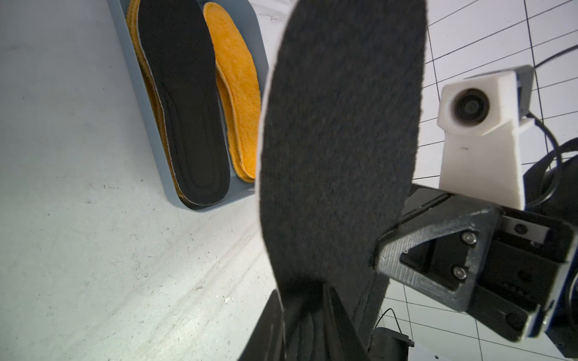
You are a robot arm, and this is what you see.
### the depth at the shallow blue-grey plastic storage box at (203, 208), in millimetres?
229 mm.

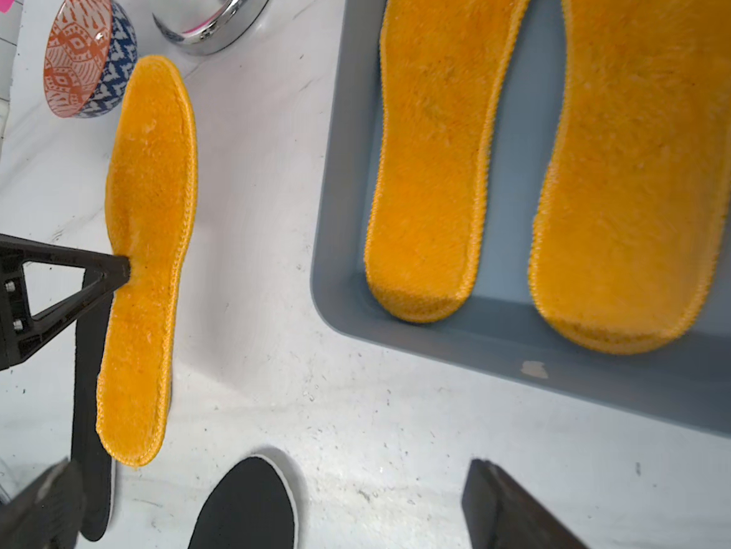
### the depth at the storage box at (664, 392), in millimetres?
198 mm.

